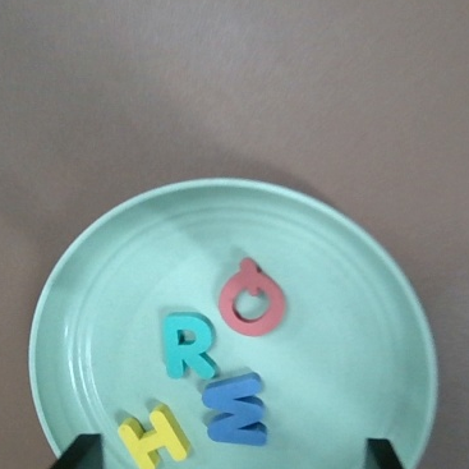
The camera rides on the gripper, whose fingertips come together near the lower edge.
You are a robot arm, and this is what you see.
Could you work out the full three-part move from my fingertips to the mint green plate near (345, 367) in inches? 2.0 inches right, 0.4 inches up and 3.6 inches forward.
